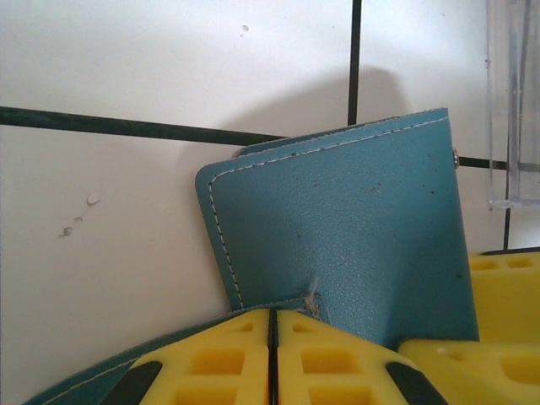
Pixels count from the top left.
Is the card holder near x=355, y=219 less than 2 cm away from the gripper tips or not? Write 1 for yes and 0 for no.
0

